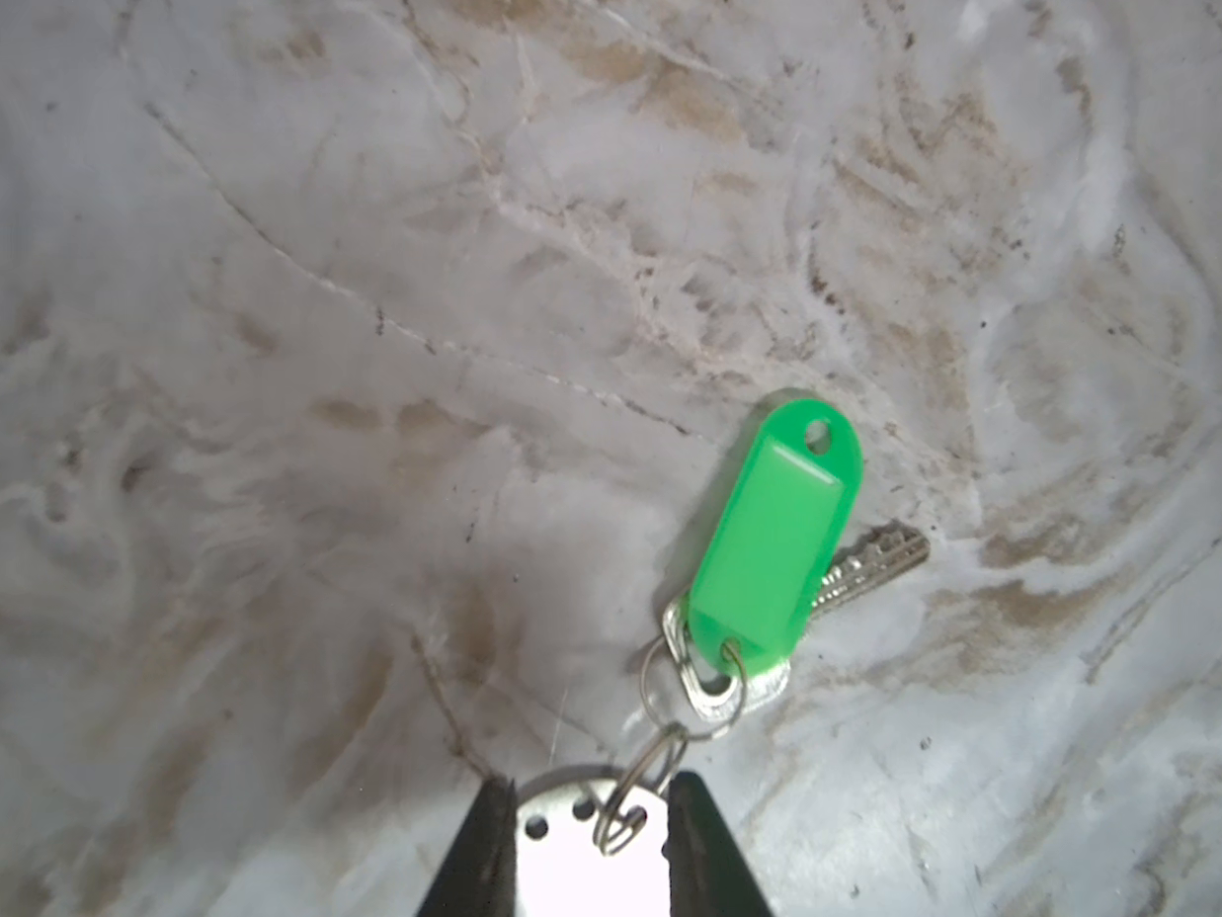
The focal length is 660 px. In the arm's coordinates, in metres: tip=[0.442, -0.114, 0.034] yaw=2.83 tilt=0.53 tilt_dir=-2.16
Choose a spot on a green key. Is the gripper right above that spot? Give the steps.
Green key: pixel (772, 536)
Spot straight below the gripper: (559, 756)
Error right in the picture ≈ 0.038 m
Error up in the picture ≈ 0.036 m
Picture right, in the arm's axes = (cos(yaw), sin(yaw)) = (cos(2.83), sin(2.83)) = (-0.952, 0.307)
Picture up, in the arm's axes = (-sin(yaw), cos(yaw)) = (-0.307, -0.952)
Move = error right * picture right + error up * picture up = 0.038 * (-0.952, 0.307) + 0.036 * (-0.307, -0.952) = (-0.047, -0.023) m
Goal = tip + move = (0.442, -0.114) + (-0.047, -0.023) = (0.395, -0.137) m
Distance to move = sqrt((-0.047)^2 + (-0.023)^2) = 0.052 m
Lined up (within 0.02 m)? 0.052 >= 0.02, so no
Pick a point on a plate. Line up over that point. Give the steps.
Plate: pixel (592, 904)
Spot straight below the gripper: (559, 756)
Error right in the picture ≈ 0.006 m
Error up in the picture ≈ -0.024 m
Picture right, in the arm's axes = (cos(yaw), sin(yaw)) = (cos(2.83), sin(2.83)) = (-0.952, 0.307)
Picture up, in the arm's axes = (-sin(yaw), cos(yaw)) = (-0.307, -0.952)
Move = error right * picture right + error up * picture up = 0.006 * (-0.952, 0.307) + (-0.024) * (-0.307, -0.952) = (0.002, 0.025) m
Goal = tip + move = (0.442, -0.114) + (0.002, 0.025) = (0.444, -0.089) m
Distance to move = sqrt(0.002^2 + 0.025^2) = 0.025 m
Lined up before the move (within 0.02 m)? 0.025 >= 0.02, so no
